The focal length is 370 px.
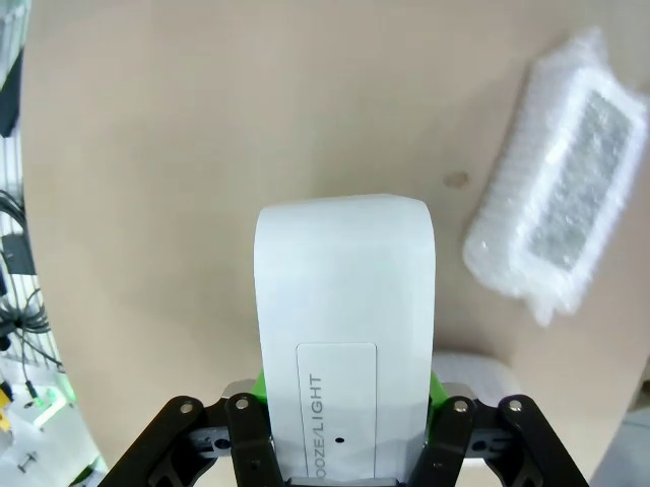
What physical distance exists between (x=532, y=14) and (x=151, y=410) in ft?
1.503

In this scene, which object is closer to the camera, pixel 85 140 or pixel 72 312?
pixel 85 140

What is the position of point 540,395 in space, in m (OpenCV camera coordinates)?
(0.194, 0.130, 0.276)

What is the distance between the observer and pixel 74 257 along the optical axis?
0.262 m

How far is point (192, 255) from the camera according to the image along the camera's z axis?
25.5 centimetres

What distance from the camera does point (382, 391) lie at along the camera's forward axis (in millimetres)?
90

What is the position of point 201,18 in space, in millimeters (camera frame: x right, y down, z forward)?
(-85, -159, 208)

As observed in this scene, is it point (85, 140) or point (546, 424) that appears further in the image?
point (85, 140)

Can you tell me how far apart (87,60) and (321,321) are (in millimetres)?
279

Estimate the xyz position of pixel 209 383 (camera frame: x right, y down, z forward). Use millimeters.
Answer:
(-97, 110, 285)

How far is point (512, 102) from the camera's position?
0.699 feet

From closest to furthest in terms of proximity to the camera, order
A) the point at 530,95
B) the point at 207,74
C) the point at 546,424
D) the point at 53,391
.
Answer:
the point at 546,424 → the point at 530,95 → the point at 207,74 → the point at 53,391

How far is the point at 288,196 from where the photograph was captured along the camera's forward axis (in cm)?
23.9

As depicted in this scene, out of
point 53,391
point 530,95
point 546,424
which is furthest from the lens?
point 53,391

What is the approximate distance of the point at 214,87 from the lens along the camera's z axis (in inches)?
8.72

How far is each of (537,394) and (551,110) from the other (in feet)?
0.790

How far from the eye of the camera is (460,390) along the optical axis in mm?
110

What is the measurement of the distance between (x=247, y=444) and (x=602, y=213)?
0.223 metres

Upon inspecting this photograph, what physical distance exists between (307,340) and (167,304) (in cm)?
21.6

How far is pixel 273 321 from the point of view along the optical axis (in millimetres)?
88

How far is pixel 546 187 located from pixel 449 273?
0.310 feet

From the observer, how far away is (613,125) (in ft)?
0.539

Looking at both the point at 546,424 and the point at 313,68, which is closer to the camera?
the point at 546,424
